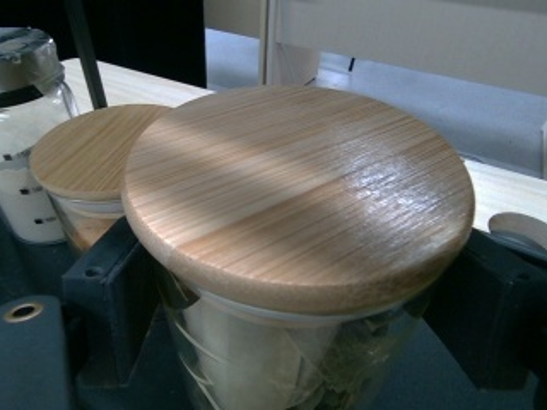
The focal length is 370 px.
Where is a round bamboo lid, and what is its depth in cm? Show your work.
Pixel: (299, 202)
Edge pixels: (123, 200), (472, 200)
Span in the image = 472 − 123 = 349 px
Physical span ≈ 5.8 cm
Distance = focal length × physical span / span in the image = 370 × 5.8 / 349 = 6.1 cm
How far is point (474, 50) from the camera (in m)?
1.219
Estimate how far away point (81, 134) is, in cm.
15.6
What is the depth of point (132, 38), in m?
1.080
